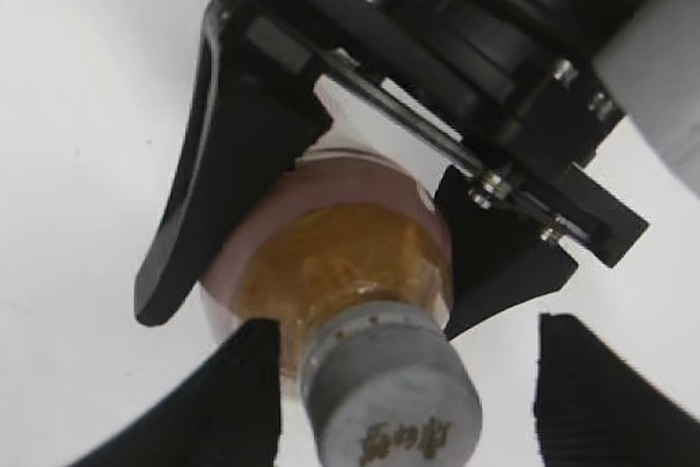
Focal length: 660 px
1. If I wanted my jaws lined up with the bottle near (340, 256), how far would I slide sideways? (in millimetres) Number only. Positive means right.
-15
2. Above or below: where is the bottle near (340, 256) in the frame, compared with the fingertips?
above
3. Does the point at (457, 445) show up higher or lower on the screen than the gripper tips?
lower
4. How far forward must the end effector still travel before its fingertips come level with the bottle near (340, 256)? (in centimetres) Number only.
2.6
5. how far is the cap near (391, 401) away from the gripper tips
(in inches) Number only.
0.5
